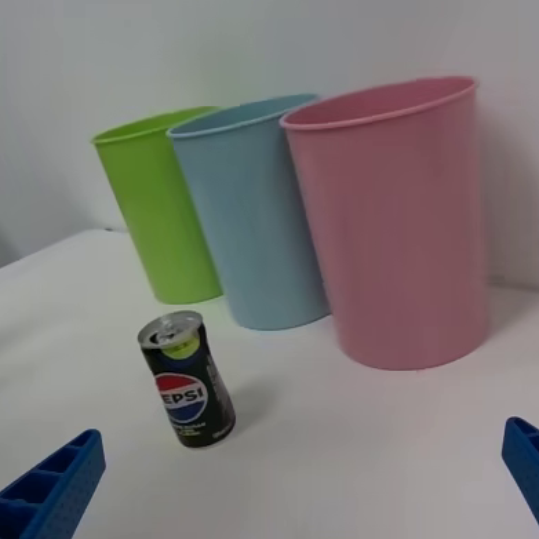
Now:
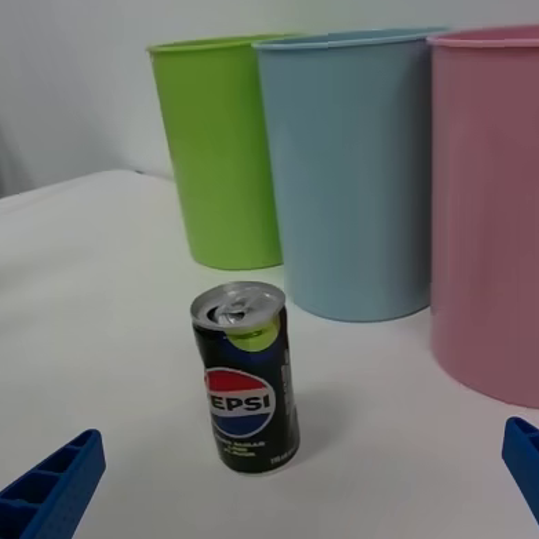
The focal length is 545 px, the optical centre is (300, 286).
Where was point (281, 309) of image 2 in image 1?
[200, 327]
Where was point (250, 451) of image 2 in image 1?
[196, 431]
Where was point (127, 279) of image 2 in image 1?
[104, 324]
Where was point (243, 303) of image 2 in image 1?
[173, 327]
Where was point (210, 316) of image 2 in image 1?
[152, 340]
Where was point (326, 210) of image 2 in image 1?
[241, 248]
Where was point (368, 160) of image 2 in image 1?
[264, 207]
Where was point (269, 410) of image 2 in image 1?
[203, 398]
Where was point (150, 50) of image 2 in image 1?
[94, 142]
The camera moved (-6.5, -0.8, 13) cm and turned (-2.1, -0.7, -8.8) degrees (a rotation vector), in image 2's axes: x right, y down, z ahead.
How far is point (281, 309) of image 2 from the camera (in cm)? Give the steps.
In image 1: (200, 327)
Lens distortion: small
Corrected for the turn = (200, 327) rotated by (2.1, 0.7, 8.8) degrees = (203, 292)
Parallax in x = 203 - 281 = -78 px
Pixels from centre = 203 - 300 = -97 px
Depth = (focal length × move right - pixels from centre × move ahead) / parallax = (545 × (-6.5) - (-97) × 13) / (-78) = (-3542.5 - (-1261)) / (-78) = -2281.5 / (-78) = 29.2 cm
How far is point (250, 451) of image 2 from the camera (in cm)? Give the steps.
In image 1: (196, 431)
Lens distortion: small
Corrected for the turn = (196, 431) rotated by (2.1, 0.7, 8.8) degrees = (185, 393)
Parallax in x = 185 - 250 = -65 px
Pixels from centre = 185 - 300 = -115 px
Depth = (focal length × move right - pixels from centre × move ahead) / parallax = (545 × (-6.5) - (-115) × 13) / (-65) = (-3542.5 - (-1495)) / (-65) = -2047.5 / (-65) = 31.5 cm
